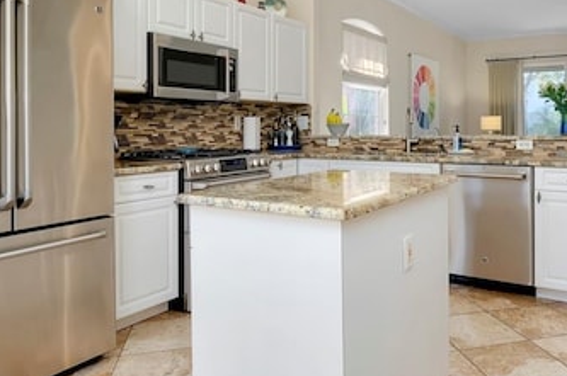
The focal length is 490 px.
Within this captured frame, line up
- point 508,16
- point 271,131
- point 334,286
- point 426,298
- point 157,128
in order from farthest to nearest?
point 508,16, point 271,131, point 157,128, point 426,298, point 334,286

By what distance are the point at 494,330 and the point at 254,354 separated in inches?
66.6

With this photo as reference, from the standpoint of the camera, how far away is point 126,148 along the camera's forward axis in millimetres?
3421

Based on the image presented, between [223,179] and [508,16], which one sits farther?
[508,16]

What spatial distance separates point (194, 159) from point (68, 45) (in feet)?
3.51

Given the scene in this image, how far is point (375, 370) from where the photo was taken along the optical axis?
159 centimetres

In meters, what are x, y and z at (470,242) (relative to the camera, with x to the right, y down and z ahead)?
(1.33, 0.38, 3.41)

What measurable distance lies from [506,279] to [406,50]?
13.3 ft

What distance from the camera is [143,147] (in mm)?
3539

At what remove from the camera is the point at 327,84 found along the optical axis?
16.0 ft

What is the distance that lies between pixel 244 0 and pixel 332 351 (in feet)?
10.6

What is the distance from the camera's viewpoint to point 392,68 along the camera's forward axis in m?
6.13

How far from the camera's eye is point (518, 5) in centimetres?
624

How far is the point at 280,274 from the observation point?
60.3 inches

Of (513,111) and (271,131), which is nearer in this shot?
(271,131)

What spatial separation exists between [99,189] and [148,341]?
90cm

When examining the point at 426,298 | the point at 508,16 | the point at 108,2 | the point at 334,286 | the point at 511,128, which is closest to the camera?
the point at 334,286

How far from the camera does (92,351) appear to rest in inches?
100

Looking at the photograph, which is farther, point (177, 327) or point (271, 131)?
point (271, 131)

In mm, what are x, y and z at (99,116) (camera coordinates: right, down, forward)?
(-850, -350, 2457)

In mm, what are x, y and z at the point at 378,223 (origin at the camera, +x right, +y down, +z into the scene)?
(310, 110, 1567)

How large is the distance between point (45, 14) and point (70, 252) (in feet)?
3.44

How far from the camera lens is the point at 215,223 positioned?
1.67 metres
